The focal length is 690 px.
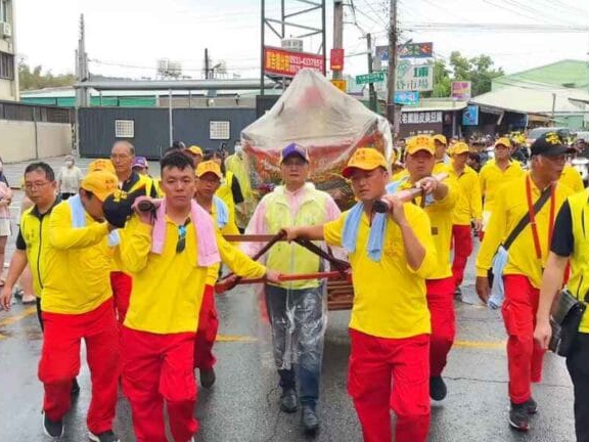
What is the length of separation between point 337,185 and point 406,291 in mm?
2750

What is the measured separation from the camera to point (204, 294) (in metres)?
4.26

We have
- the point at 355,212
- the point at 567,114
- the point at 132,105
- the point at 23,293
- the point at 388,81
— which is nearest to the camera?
the point at 355,212

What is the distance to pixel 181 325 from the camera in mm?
3681

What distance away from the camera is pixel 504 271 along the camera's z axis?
464 cm

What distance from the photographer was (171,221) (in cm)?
370

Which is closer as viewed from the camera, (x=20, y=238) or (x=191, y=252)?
(x=191, y=252)

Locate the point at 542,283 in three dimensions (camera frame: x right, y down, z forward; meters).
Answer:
(1.24, 0.31, 3.47)

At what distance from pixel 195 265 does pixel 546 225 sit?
234 cm

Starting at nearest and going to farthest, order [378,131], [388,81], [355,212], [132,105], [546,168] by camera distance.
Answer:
[355,212] < [546,168] < [378,131] < [388,81] < [132,105]

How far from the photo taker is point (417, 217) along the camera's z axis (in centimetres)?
357

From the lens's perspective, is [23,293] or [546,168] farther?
[23,293]

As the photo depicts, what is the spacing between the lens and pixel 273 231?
477cm

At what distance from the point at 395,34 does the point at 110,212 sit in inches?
789

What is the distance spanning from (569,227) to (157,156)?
35.0 m

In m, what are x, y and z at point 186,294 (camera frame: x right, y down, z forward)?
(-0.58, 0.39, 3.72)

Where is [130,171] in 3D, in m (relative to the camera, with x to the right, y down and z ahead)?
(-1.37, -0.41, 5.80)

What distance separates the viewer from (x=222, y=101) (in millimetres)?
38211

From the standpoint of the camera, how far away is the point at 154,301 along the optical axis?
143 inches

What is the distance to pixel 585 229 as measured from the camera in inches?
130

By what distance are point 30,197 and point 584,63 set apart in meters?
83.3

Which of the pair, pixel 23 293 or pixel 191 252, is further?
pixel 23 293

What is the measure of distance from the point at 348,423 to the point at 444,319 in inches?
37.2
